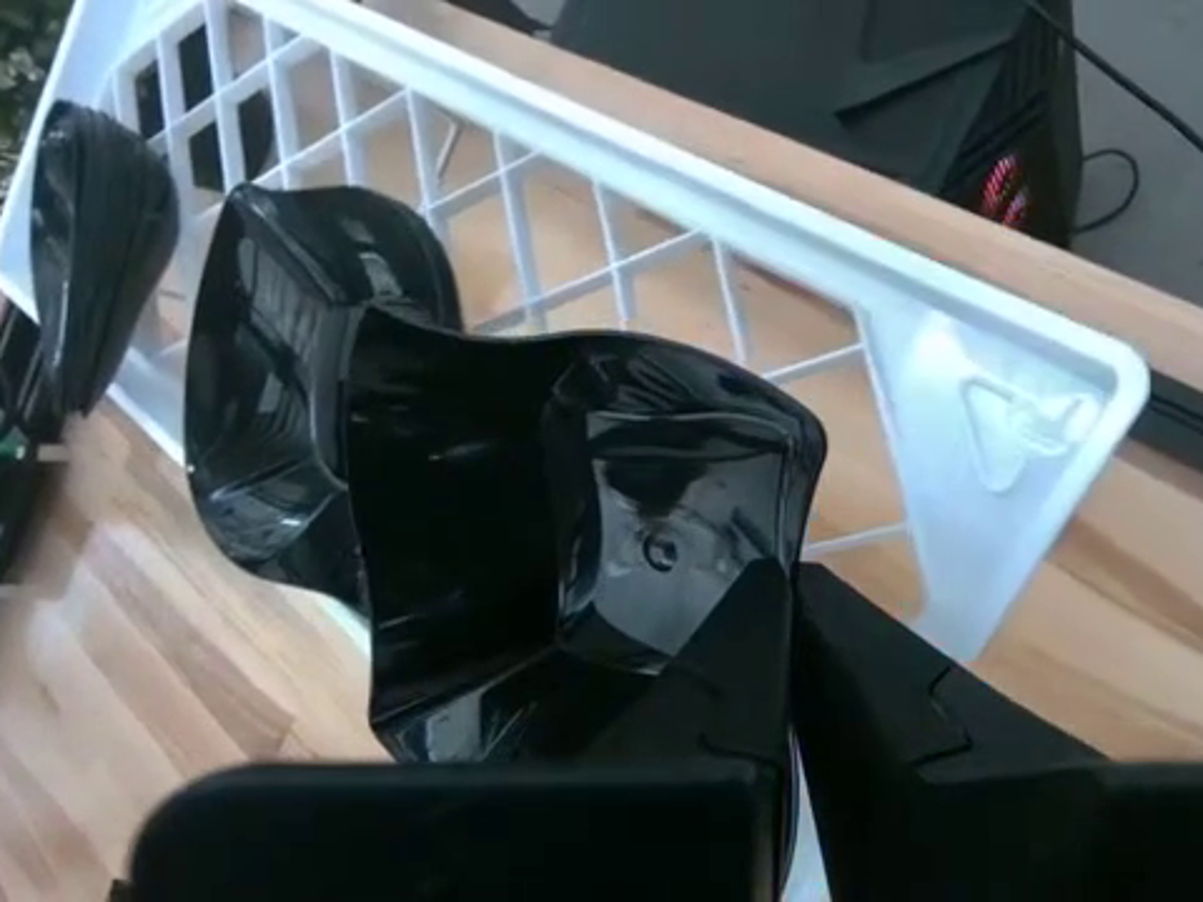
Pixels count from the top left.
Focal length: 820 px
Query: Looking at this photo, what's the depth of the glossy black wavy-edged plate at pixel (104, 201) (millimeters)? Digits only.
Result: 248
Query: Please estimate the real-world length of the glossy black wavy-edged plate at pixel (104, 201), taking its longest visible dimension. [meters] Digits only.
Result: 0.088
